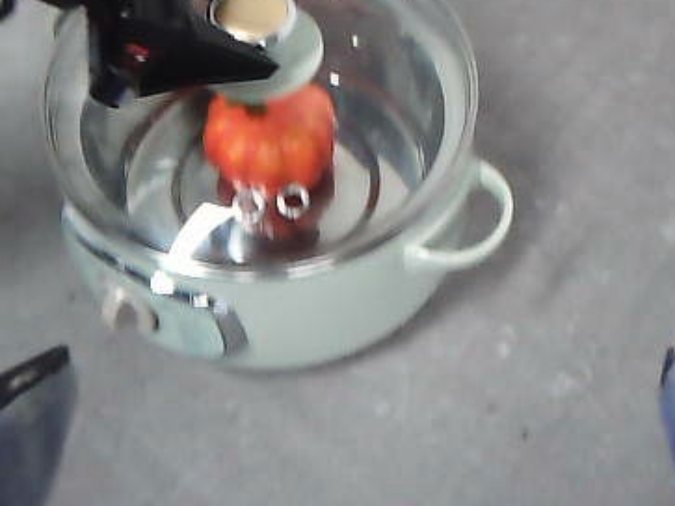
Q: Give me the depth of the pot at (320,304). Answer in centimetres. Just the number.
A: 43.6
Q: What's the camera's distance to the orange-red pumpkin at (270,140) (centimetres)? Just the number.
A: 48.2
Q: How far is the spot at (404,434) from where the picture was taken (centimetres)? Just the number.
A: 50.8
Q: Find the distance between the lid at (387,62) and the camera. Answer in centimetres. Just the number.
A: 52.6
Q: Distance of the spot at (177,387) from the lens (centimetres)? Just the number.
A: 52.5
Q: Say the depth of the spot at (633,77). Answer in centimetres. Just the number.
A: 64.1
